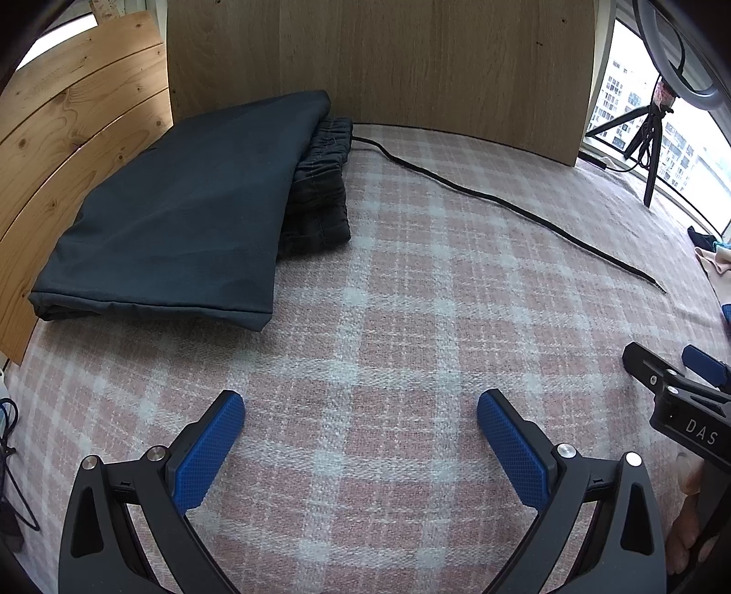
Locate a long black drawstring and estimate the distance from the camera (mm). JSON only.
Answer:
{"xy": [516, 209], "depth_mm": 182}

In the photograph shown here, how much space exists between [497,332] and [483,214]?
98 millimetres

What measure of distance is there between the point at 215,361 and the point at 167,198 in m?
0.108

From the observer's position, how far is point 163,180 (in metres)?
0.151

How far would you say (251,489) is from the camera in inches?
3.55

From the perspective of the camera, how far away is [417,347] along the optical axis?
12.6 centimetres

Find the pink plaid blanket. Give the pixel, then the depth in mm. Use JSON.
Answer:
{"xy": [389, 320], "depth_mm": 134}

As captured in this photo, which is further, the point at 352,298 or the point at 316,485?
the point at 352,298

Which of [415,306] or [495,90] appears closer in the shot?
[415,306]

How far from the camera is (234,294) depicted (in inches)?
4.47

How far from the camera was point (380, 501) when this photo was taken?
0.090m

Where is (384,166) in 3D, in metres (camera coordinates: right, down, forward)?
(0.020, -0.120, 0.216)

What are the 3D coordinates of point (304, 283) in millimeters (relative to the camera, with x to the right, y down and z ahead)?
(-30, -13, 146)

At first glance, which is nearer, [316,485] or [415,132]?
[316,485]

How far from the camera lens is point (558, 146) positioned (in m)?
0.244

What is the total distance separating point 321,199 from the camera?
140 millimetres

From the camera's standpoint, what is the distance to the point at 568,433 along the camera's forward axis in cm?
9.8

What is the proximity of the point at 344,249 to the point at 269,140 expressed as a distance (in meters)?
0.094

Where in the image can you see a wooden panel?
(389,60)

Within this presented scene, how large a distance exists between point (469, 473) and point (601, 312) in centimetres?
13.9
